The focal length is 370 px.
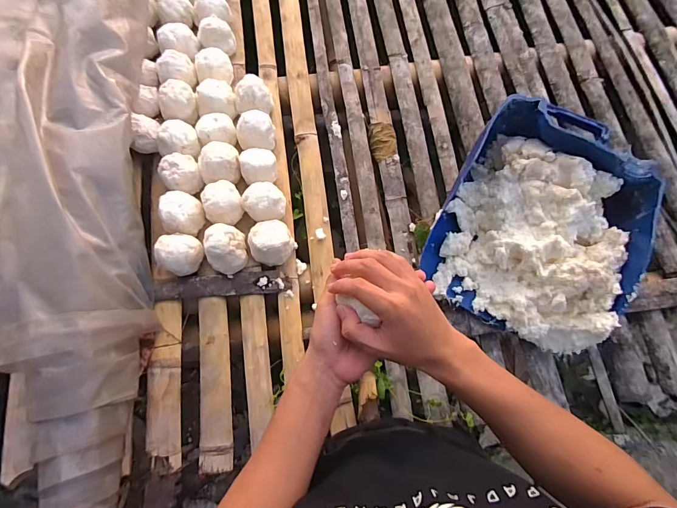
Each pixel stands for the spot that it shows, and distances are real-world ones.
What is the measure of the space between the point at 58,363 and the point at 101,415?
8.9 centimetres

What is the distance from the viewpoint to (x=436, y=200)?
2.292 feet

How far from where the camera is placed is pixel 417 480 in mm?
343

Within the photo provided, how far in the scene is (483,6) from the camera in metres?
0.847

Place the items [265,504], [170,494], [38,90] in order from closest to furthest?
[265,504], [38,90], [170,494]

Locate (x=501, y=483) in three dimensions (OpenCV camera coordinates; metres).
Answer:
(0.138, 0.195, 0.319)

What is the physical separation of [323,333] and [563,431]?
25.4cm

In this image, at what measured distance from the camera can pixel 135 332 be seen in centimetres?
55.9

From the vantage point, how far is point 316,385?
1.340ft

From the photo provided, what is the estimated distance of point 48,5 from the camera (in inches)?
26.72

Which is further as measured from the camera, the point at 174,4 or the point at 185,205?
the point at 174,4

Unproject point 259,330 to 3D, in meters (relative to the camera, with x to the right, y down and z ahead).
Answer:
(-0.130, 0.126, 0.616)

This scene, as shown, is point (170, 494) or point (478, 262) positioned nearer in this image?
point (478, 262)

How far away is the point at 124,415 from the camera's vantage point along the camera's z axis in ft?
1.731

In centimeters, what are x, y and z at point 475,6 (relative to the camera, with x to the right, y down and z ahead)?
(30.7, -55.3, 84.0)

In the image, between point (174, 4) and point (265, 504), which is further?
point (174, 4)

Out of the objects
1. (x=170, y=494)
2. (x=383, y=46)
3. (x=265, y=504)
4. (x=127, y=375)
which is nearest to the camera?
(x=265, y=504)

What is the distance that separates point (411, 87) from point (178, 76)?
0.458 metres

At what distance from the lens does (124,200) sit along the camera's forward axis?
59.8cm

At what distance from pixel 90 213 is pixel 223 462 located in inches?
16.40

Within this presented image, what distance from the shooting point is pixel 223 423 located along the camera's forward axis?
566 millimetres

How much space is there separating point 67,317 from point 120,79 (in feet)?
1.356

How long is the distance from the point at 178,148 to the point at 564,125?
0.640 metres
